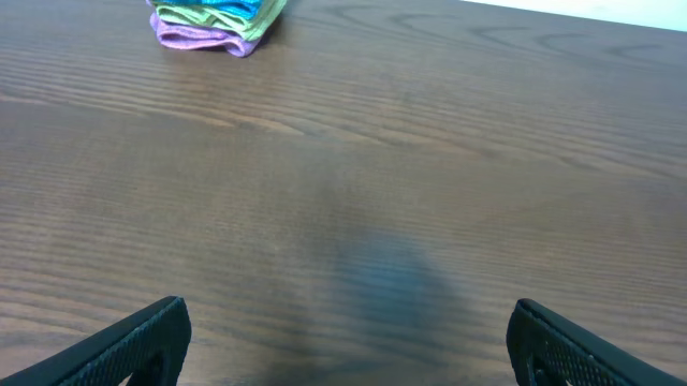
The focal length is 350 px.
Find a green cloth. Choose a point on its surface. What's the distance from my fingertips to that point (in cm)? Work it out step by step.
Where the fingertips would meet: pixel (342, 317), depth ≈ 9.5 cm
Green cloth: pixel (191, 15), depth ≈ 34.1 cm
Forward = object depth − fingertip depth = 34.1 − 9.5 = 24.6 cm
Right of the fingertips ≈ -15.2 cm
Down from the fingertips ≈ -21.0 cm
Distance = √(forward² + right² + down²) = √(24.6² + (-15.2)² + (-21.0)²) = 35.7 cm
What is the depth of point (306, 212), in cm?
25.5
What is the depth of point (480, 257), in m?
0.247
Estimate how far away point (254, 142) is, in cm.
29.5
